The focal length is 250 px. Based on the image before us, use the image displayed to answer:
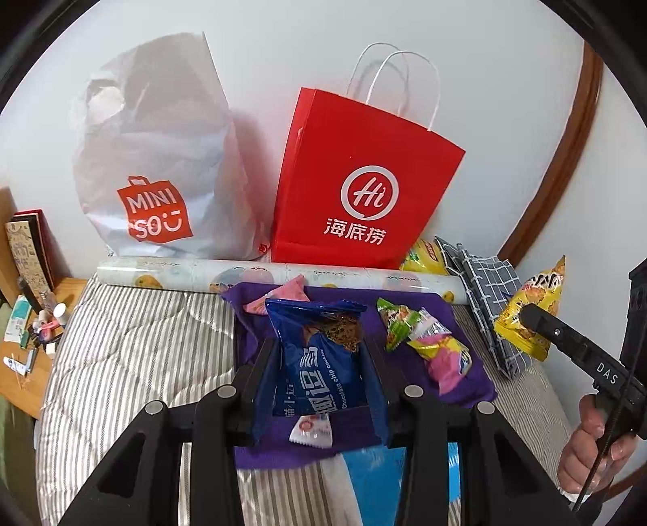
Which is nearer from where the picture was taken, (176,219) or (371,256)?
(176,219)

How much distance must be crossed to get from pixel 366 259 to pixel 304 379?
1.044ft

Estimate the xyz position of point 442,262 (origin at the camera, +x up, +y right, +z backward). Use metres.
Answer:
(0.041, 0.271, -0.499)

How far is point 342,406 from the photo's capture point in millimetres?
108

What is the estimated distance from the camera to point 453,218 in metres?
0.516

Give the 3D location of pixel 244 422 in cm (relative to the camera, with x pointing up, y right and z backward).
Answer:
(-4.4, -2.3, -6.7)

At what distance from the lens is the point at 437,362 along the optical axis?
27.1cm

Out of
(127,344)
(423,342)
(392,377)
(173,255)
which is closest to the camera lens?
(392,377)

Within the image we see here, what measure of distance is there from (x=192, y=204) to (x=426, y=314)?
14.39 inches

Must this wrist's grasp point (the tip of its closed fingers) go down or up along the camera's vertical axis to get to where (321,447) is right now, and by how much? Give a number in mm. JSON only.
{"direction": "down", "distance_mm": 112}

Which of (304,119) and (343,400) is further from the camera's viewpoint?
(304,119)

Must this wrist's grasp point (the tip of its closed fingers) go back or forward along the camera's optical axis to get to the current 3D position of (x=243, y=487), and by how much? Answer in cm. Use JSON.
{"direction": "forward", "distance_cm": 2.8}

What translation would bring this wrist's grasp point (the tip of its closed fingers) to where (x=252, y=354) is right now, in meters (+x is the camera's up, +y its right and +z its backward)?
(-0.044, -0.070, -0.121)

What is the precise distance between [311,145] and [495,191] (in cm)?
49.2

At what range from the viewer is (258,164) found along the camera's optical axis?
36.5 cm

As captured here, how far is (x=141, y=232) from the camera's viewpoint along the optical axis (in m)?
0.254

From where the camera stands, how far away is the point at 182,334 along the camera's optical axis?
0.259 m

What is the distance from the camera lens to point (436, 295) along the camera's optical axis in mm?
398

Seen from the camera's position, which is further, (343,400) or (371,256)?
(371,256)

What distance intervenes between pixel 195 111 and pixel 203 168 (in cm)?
6.5

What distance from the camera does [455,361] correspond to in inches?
10.02

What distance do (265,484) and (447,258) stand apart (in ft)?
1.765

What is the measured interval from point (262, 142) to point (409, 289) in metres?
0.333

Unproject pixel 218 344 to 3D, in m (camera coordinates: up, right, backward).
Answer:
(-0.074, -0.117, -0.268)

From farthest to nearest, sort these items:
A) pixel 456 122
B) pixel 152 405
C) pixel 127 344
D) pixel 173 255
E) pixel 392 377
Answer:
1. pixel 456 122
2. pixel 173 255
3. pixel 127 344
4. pixel 392 377
5. pixel 152 405

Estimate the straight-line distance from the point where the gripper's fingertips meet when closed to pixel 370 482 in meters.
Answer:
0.128

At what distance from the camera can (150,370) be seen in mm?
213
